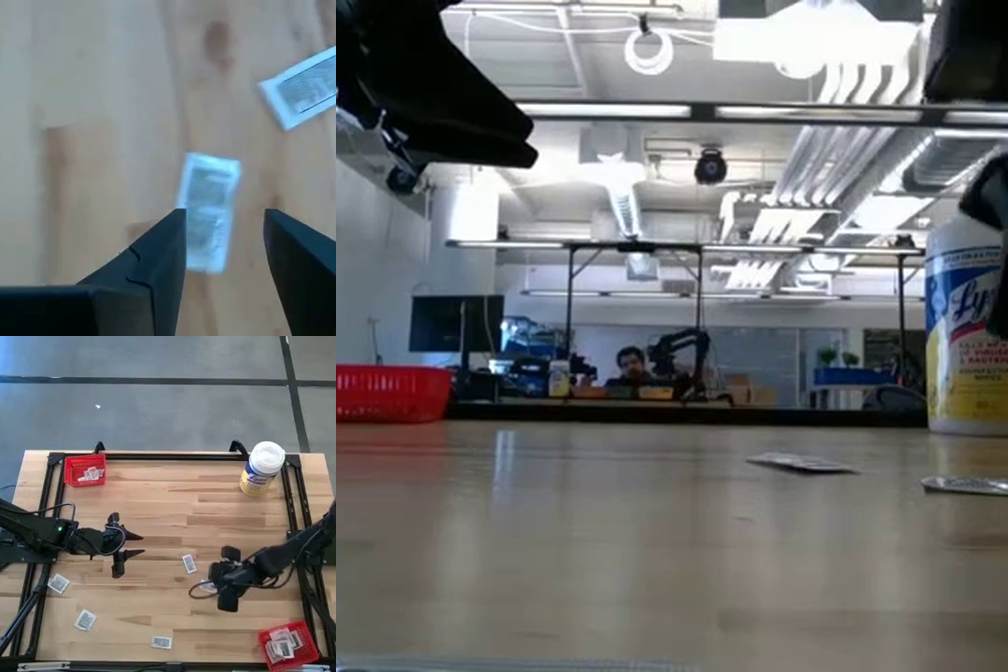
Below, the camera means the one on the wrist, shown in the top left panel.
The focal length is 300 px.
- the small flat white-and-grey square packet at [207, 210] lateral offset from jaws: left by 0.3 inches
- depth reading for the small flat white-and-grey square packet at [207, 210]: 6.6 inches
